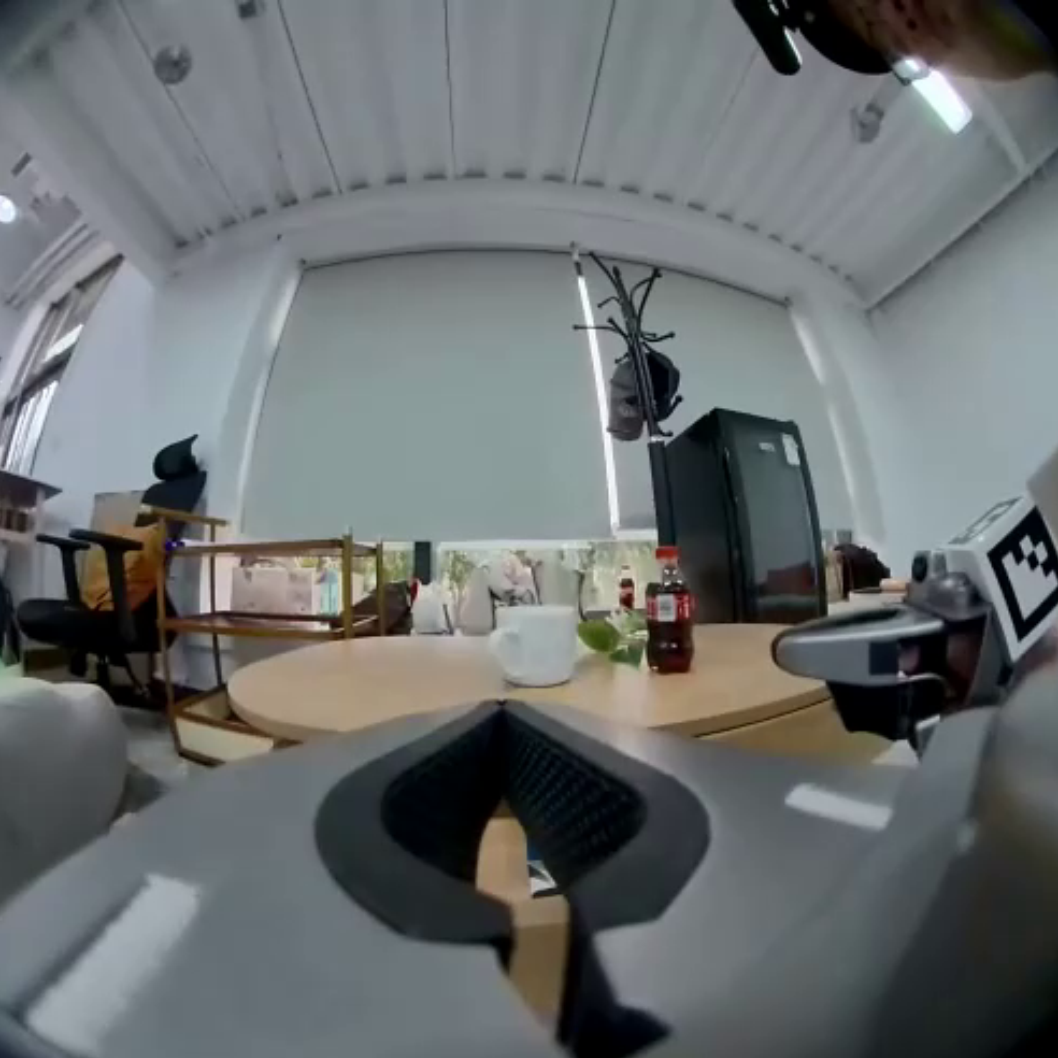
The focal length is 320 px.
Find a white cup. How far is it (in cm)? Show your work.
Pixel: (536, 637)
Opposite edges: (489, 647), (575, 647)
Size in pixels = 575 - 489 = 86 px
Actual size ≈ 10.2 cm
Depth = focal length · actual size / size in pixels = 320 · 10.2 / 86 = 38.0 cm
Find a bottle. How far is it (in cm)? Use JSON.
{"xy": [669, 598], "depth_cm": 37.7}
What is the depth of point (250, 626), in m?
0.760
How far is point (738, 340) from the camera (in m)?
1.661
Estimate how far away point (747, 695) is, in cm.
26.9
